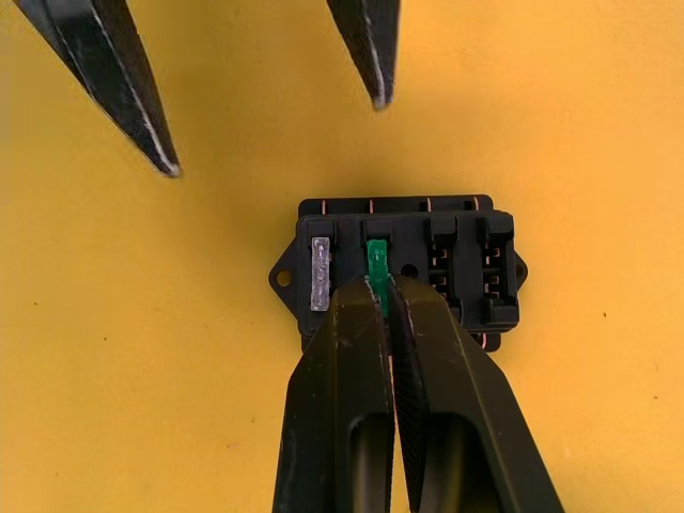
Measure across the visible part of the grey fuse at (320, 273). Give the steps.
Physical size ≈ 2.0 cm
Endpoints: (319, 311), (321, 237)
Apparent size = √((321 − 319)² + (311 − 237)²) = 74 px
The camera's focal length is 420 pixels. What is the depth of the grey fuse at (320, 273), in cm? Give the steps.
Distance from the camera = focal length × physical size ÷ apparent size = 420 × 2.0 ÷ 74 = 11.4 cm
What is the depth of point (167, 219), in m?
0.14
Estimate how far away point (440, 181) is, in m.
0.14
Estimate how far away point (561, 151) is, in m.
0.14
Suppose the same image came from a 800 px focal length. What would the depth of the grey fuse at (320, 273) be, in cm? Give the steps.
Distance from the camera = focal length × physical size ÷ apparent size = 800 × 2.0 ÷ 74 = 21.6 cm
